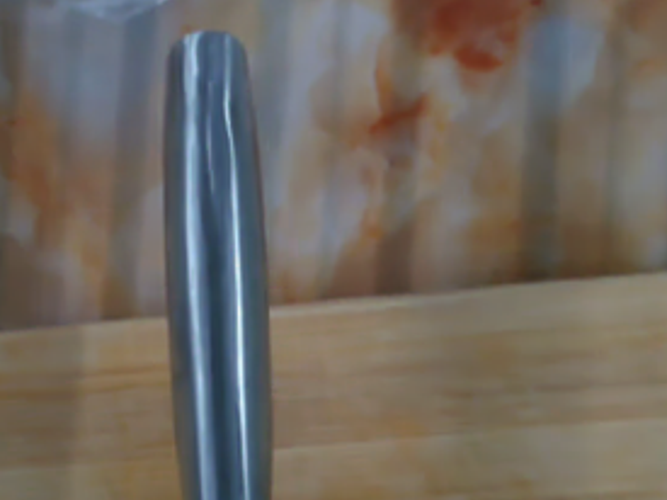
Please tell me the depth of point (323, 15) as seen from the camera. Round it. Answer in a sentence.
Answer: The distance from the camera to point (323, 15) is 13 inches.
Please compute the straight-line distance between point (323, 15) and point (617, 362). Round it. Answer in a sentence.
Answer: Point (323, 15) and point (617, 362) are 5 inches apart.
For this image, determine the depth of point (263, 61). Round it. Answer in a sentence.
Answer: Point (263, 61) appears at a camera distance of 13 inches.
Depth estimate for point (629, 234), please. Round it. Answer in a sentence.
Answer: The camera is separated from point (629, 234) by 13 inches.
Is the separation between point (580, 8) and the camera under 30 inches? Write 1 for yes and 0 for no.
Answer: 1
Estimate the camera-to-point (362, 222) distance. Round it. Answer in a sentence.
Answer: The distance from the camera to point (362, 222) is 13 inches.
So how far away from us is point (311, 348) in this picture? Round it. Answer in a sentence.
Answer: Relative to the camera, point (311, 348) sits at a depth of 12 inches.
